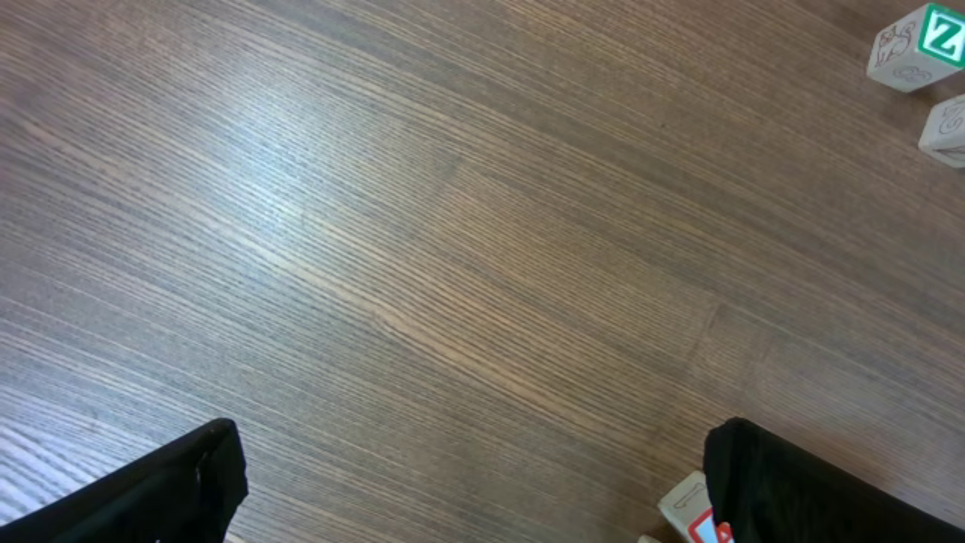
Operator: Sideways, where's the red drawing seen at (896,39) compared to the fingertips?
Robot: Around 236 millimetres right.
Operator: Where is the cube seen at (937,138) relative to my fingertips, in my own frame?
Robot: Should be 263 millimetres right, 19 millimetres up and 217 millimetres forward.
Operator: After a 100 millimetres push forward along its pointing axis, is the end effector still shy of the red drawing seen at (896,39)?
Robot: yes
